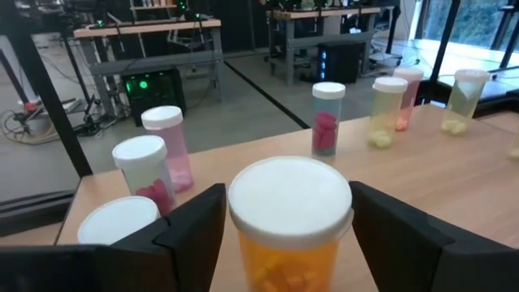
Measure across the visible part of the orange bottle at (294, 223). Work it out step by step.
Real size ≈ 3.9 cm
Endpoints: (234, 223), (350, 223)
Size in the image = 350 − 234 = 116 px
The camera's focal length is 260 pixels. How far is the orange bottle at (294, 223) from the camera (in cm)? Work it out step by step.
Distance from the camera = focal length × real size / size in the image = 260 × 3.9 / 116 = 8.7 cm
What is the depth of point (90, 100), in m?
2.577
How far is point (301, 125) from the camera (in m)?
2.320
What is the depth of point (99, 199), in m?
0.200
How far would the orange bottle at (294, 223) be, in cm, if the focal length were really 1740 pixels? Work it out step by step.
Distance from the camera = focal length × real size / size in the image = 1740 × 3.9 / 116 = 58.5 cm
